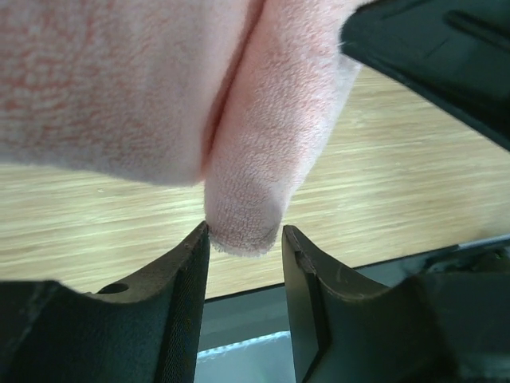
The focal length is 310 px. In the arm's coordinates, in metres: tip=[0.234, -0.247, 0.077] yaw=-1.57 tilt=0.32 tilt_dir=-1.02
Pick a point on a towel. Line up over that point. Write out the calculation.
Towel: pixel (271, 128)
Spot straight below the gripper: (248, 231)
Offset right in the image ≈ 0.013 m
Offset up in the image ≈ 0.047 m
Image right, in the arm's axes = (cos(yaw), sin(yaw)) = (cos(-1.57), sin(-1.57)) = (0.001, -1.000)
Image up, in the arm's axes = (-sin(yaw), cos(yaw)) = (1.000, 0.001)
Move = offset right * image right + offset up * image up = 0.013 * (0.001, -1.000) + 0.047 * (1.000, 0.001) = (0.047, -0.013) m
New position = tip + move = (0.234, -0.247) + (0.047, -0.013) = (0.281, -0.260) m
Length of the move = sqrt(0.047^2 + (-0.013)^2) = 0.049 m
Already lined up (within 0.02 m)? 0.049 >= 0.02, so no
